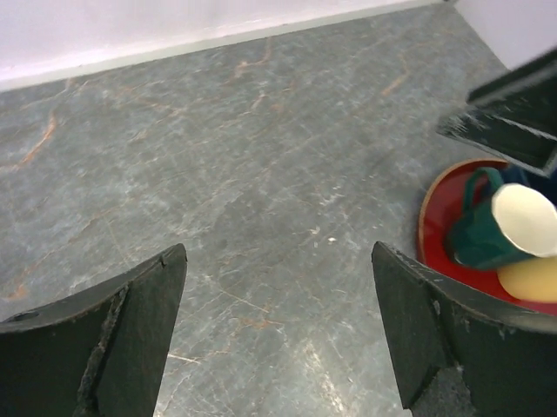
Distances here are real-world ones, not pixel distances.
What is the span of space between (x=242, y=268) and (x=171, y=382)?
0.14 metres

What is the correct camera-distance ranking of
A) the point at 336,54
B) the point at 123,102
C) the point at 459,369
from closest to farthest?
the point at 459,369 < the point at 123,102 < the point at 336,54

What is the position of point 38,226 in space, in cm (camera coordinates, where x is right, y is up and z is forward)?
(-27.5, -1.9, 37.9)

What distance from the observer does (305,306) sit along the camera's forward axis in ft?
1.31

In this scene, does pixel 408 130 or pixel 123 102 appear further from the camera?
pixel 408 130

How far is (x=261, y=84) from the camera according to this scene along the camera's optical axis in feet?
1.70

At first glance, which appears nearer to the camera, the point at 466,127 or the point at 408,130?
the point at 466,127

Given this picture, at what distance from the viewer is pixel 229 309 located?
38.2 cm

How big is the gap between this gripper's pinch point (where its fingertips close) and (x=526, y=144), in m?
0.19

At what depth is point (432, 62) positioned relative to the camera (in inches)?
24.13

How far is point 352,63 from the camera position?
573 millimetres

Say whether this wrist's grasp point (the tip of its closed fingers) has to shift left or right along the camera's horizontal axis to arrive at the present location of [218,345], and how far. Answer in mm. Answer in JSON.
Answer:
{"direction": "left", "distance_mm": 69}

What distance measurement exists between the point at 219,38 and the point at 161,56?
99mm

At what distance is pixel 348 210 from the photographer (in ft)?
1.51

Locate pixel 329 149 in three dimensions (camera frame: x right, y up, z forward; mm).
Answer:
(66, 87, 493)

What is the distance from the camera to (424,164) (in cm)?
51.6

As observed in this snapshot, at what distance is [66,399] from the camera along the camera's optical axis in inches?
2.74

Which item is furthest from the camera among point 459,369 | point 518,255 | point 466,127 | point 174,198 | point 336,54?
point 336,54

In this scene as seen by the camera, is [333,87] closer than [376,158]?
No

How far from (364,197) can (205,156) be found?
222 millimetres

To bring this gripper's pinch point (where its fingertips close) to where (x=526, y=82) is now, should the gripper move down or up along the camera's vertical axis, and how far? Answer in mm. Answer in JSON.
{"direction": "up", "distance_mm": 98}

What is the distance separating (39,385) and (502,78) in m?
0.37

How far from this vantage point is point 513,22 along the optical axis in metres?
0.64

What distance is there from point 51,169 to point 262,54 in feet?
1.13

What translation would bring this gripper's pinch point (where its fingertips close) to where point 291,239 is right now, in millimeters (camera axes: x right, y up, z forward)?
(12, -19, 280)

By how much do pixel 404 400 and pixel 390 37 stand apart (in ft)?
2.13

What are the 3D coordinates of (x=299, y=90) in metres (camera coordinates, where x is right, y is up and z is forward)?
(0.025, 0.184, 0.527)
